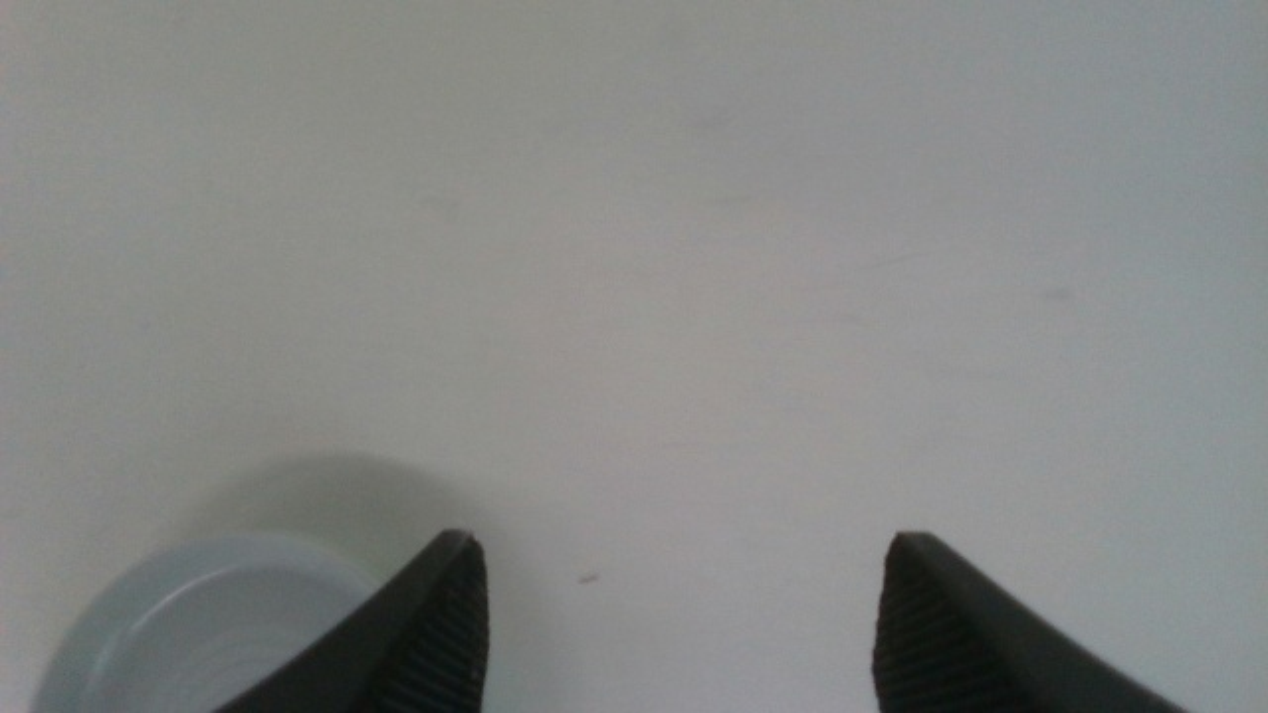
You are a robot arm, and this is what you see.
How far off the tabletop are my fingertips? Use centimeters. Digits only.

20.6

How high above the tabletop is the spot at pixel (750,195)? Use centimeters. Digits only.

0.0

